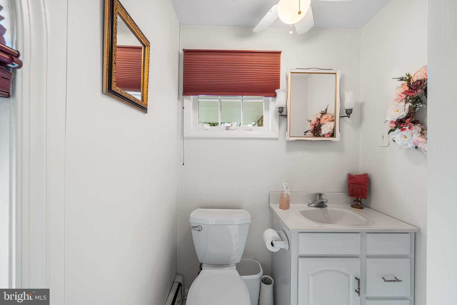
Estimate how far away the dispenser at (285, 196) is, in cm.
132.6
